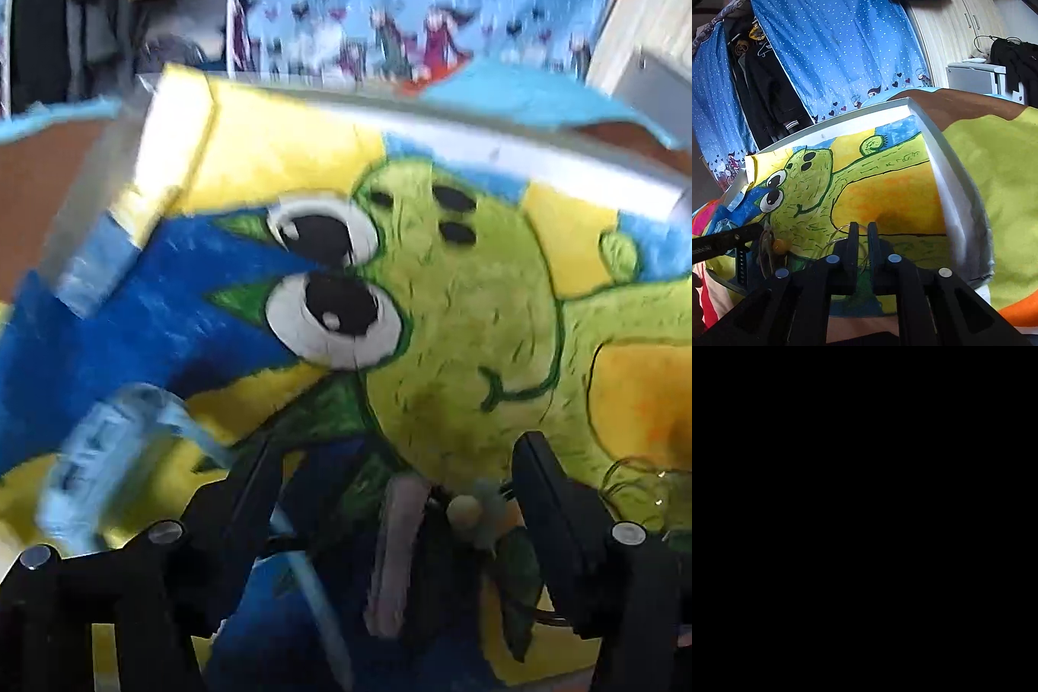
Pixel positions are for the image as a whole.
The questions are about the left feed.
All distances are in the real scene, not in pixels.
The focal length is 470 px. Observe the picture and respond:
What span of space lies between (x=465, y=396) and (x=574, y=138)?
171mm

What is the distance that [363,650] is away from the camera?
0.420 feet

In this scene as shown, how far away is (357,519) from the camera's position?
0.153 m

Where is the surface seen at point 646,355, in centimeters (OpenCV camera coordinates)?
(15.6, 0.7, 20.7)

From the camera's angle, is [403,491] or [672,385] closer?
[403,491]

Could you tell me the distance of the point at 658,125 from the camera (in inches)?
24.85

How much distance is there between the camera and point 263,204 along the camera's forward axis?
203 millimetres

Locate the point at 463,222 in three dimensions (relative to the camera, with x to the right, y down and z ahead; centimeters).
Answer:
(5.7, -6.1, 21.9)

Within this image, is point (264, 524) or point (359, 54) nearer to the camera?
point (264, 524)

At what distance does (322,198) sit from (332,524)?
141 mm

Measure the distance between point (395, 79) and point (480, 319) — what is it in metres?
0.658

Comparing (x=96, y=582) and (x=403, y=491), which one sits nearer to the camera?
(x=96, y=582)

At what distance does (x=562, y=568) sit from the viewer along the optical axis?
0.236 feet

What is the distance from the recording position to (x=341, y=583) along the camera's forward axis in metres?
0.141

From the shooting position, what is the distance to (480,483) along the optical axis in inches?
6.45

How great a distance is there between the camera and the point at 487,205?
0.227m

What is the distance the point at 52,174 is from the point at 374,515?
0.228 meters
